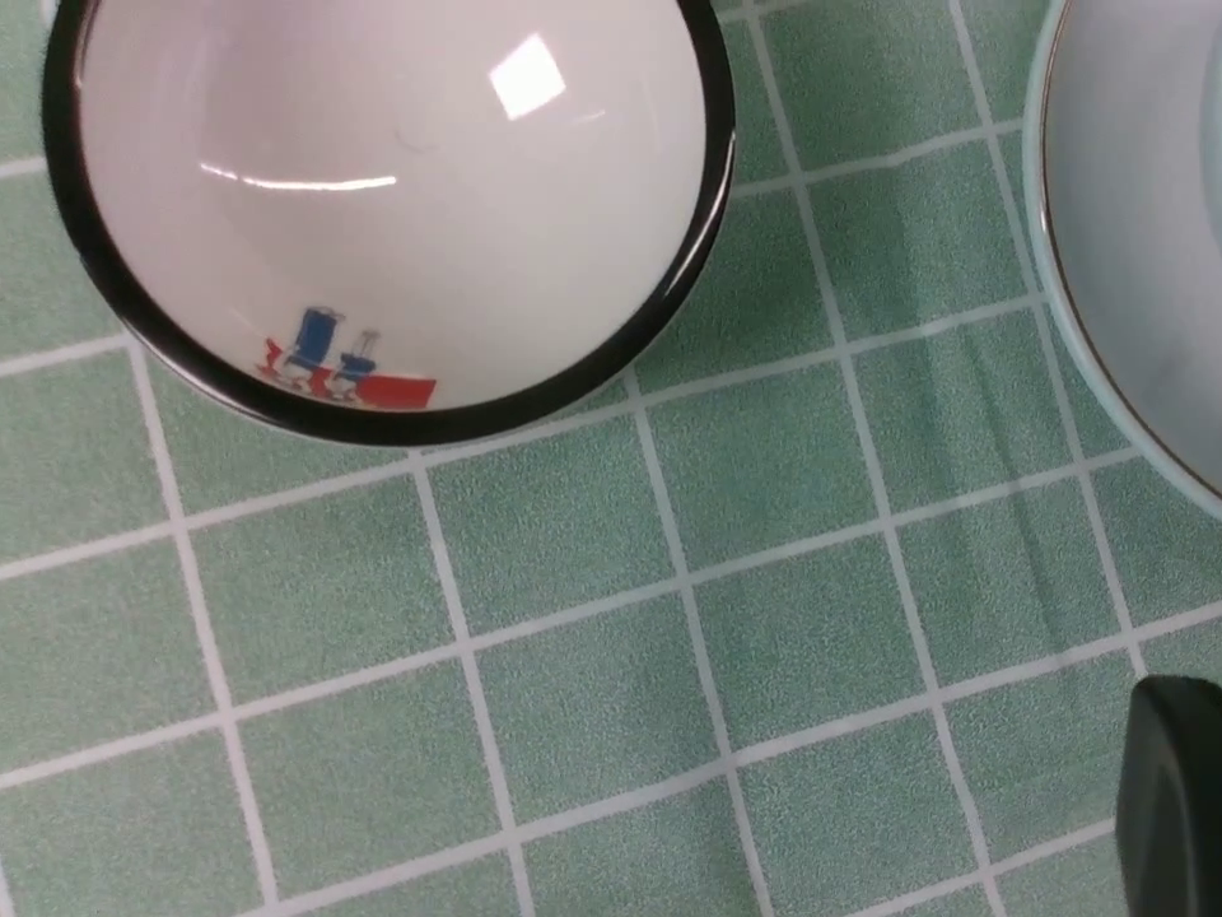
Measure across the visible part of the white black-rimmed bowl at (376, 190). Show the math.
Actual size ≈ 10.6 cm
Opposite edges: (63, 224), (719, 224)
Size in the image = 719 - 63 = 656 px
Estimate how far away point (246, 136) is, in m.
0.214
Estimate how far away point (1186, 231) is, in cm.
26.0
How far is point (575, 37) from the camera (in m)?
0.218
